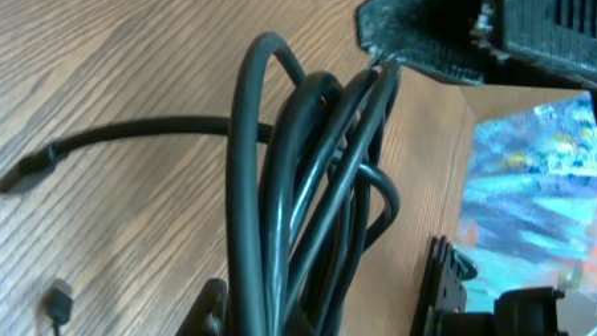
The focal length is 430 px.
Query: Depth to the spot at pixel column 130, row 282, please. Reply in plain English.
Result: It's 30.8 cm away.
Query: Let me know the depth of the spot at pixel column 185, row 209. Reply in plain English.
Result: Roughly 35.8 cm from the viewpoint.
Query: I'd like the distance from the camera to the spot at pixel column 159, row 262. Reply in plain English.
Result: 32.9 cm.
Query: How much larger is the depth of the spot at pixel column 80, row 31 than that of the spot at pixel column 459, row 72? Reply in plain English.
Result: Just about 14.0 cm.
Query: How far away from the viewer does the spot at pixel column 292, row 304 sit? Reply in plain English.
Result: Somewhere near 8.0 cm.
Query: What depth does the camera see the spot at pixel column 522, row 280 at? Reply in plain English.
Result: Its depth is about 128.8 cm.
